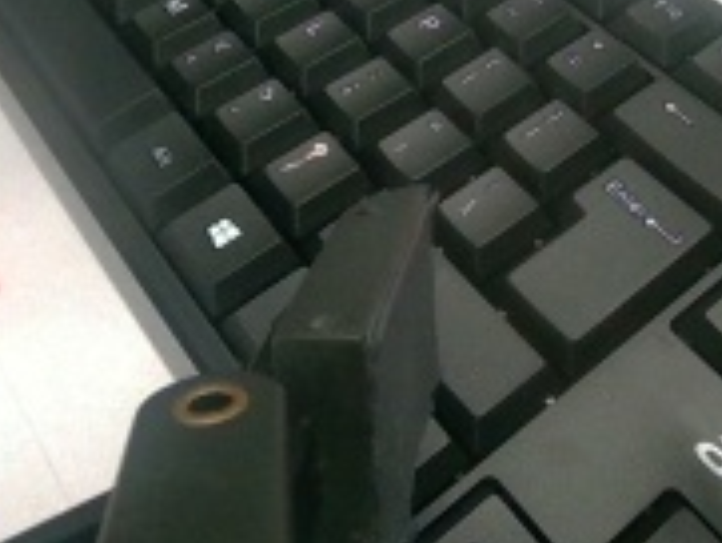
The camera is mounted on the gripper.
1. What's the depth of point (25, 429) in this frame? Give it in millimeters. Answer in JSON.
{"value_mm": 165}
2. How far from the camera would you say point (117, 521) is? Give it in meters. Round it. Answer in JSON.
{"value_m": 0.06}
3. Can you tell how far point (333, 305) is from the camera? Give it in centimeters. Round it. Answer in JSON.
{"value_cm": 8}
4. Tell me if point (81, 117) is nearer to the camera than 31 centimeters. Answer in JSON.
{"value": true}
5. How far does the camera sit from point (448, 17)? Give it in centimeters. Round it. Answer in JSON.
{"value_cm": 18}
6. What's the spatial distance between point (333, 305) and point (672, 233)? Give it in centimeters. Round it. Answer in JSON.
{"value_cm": 8}
